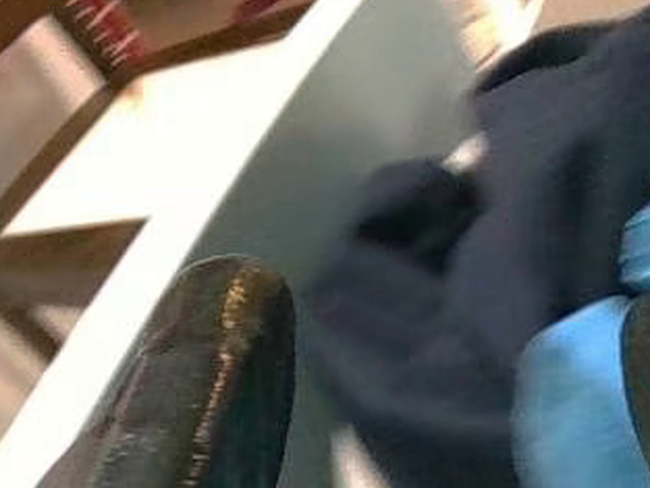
**Question:** Estimate depth: the point at <306, 88>.
a: 8.2 cm b: 13.0 cm c: 20.5 cm d: 32.5 cm
**Answer:** d

**Question:** The point at <640, 420> or the point at <582, 270>, which one's closer?
a: the point at <582, 270> b: the point at <640, 420>
**Answer:** b

**Question:** How far off is the point at <306, 88> from the point at <640, 420>?
a: 53.5 cm b: 24.5 cm
**Answer:** b

**Question:** The point at <374, 318> is how far from the camera?
a: 15.5 cm b: 23.8 cm
**Answer:** b

**Question:** Is the point at <399, 28> more distant from the camera than 60 cm?
a: Yes b: No
**Answer:** b

**Question:** Give me the depth of the point at <391, 198>.
a: 19.3 cm b: 29.0 cm
**Answer:** b

